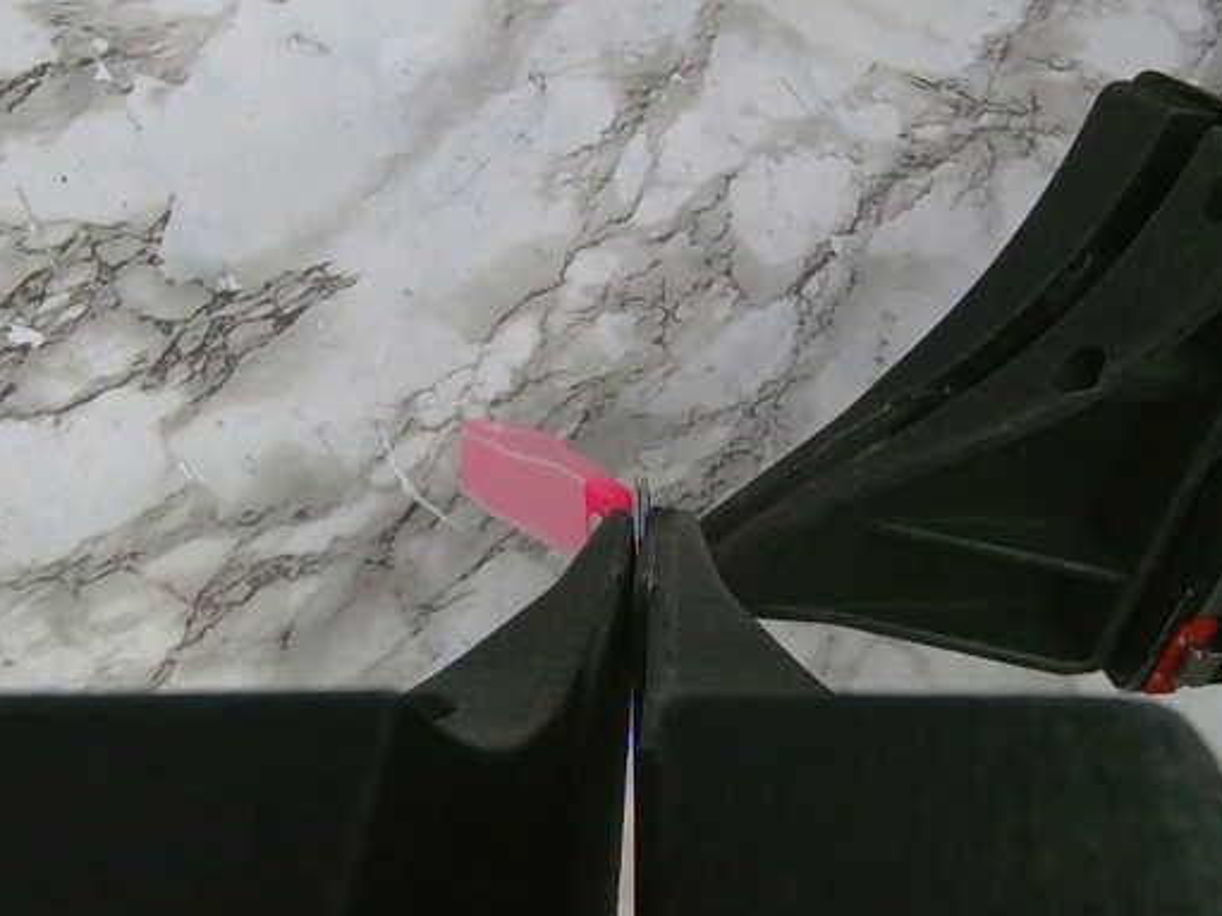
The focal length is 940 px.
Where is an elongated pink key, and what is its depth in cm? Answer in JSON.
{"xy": [524, 472], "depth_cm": 20.2}
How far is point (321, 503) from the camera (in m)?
0.286
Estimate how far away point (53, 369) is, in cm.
26.5
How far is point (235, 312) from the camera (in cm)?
28.7
